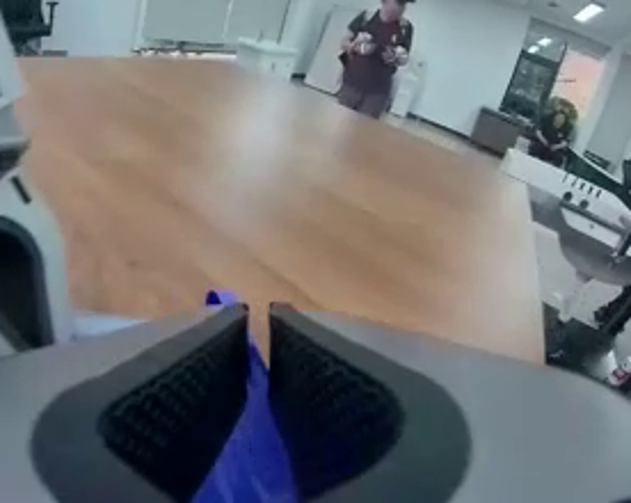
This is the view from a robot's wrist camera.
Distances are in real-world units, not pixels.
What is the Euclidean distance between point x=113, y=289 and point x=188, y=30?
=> 5299mm
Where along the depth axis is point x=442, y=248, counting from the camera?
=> 424mm
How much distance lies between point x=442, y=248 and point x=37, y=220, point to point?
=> 404mm
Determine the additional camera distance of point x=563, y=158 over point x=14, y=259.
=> 5079mm
